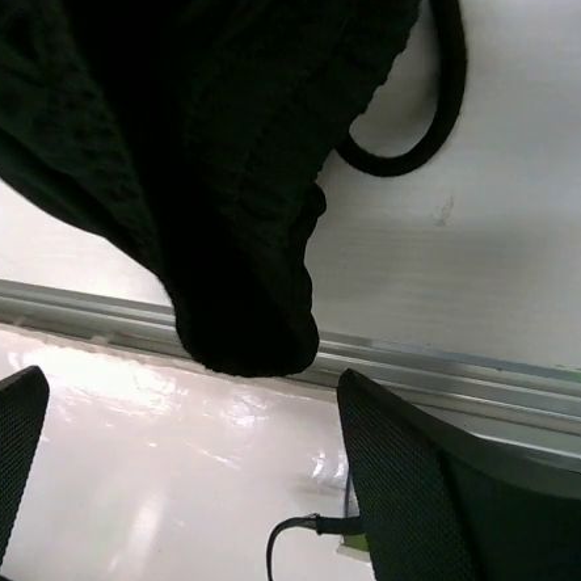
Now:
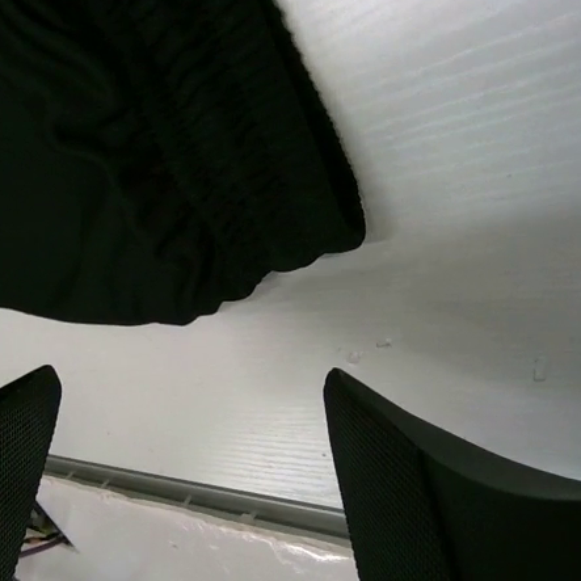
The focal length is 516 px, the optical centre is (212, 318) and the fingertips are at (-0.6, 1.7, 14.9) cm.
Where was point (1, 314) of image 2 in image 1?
out of view
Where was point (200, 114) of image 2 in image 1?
out of view
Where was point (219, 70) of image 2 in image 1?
out of view
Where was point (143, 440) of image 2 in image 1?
out of view
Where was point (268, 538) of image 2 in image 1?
[128, 361]
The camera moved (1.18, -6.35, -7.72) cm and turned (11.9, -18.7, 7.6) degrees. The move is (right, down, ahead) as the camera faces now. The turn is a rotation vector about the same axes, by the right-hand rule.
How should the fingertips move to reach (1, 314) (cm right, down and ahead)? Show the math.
Same point in image 1: out of view, so can't triangulate
Depth ≈ 33.8 cm
Right of the camera = (x − centre x) × depth / focal length = (1 − 212) × 33.8 / 516 = -13.8 cm
Down from the camera = (y − centre y) × depth / focal length = (314 − 318) × 33.8 / 516 = -0.3 cm
Offset = (right, down, depth) − fingertips = (-13.8, -0.3, 33.8) − (-0.6, 1.7, 14.9) = (-13.2, -2.0, 18.9) cm
Between the fingers? no
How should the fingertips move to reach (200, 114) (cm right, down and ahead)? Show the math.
Same point in image 1: out of view, so can't triangulate
Depth ≈ 16.2 cm
Right of the camera = (x − centre x) × depth / focal length = (200 − 212) × 16.2 / 516 = -0.4 cm
Down from the camera = (y − centre y) × depth / focal length = (114 − 318) × 16.2 / 516 = -6.4 cm
Offset = (right, down, depth) − fingertips = (-0.4, -6.4, 16.2) − (-0.6, 1.7, 14.9) = (0.2, -8.1, 1.3) cm
Between the fingers? no
